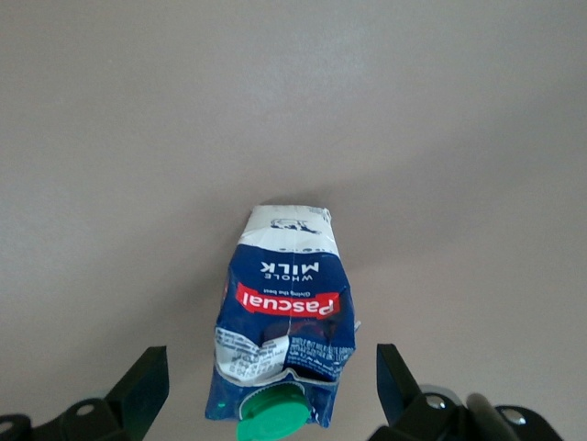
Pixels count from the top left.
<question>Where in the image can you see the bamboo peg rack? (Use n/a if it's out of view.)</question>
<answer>n/a</answer>
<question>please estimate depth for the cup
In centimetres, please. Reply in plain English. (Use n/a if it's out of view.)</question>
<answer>n/a</answer>
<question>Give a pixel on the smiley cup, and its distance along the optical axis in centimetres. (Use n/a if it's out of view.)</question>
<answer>n/a</answer>
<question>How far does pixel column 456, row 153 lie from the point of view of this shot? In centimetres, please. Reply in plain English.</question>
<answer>Roughly 34.2 cm.</answer>
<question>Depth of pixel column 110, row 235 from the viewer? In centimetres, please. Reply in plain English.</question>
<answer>34.1 cm from the camera.</answer>
